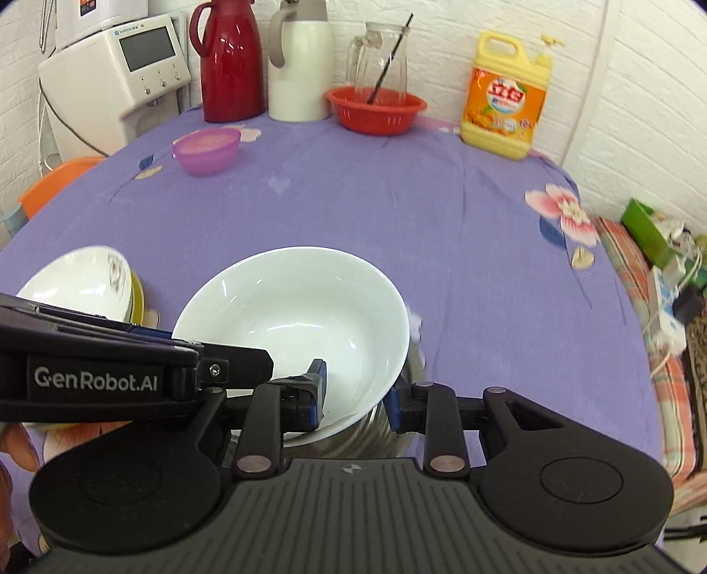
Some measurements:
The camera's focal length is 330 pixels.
Question: Find the depth of the red flask seen at <230, 62>. Spell it out.
Answer: fifty centimetres

Question: What's the camera depth reading for the purple cloth seen at <442, 212>? Spell it out.
Answer: thirty-seven centimetres

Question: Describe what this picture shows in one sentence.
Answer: A black gripper is at a white bowl over a purple floral tablecloth, with flasks, a glass jug in a red basket and a yellow pump bottle near a white brick wall.

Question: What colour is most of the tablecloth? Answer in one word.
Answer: Purple

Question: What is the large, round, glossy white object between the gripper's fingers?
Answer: A white bowl

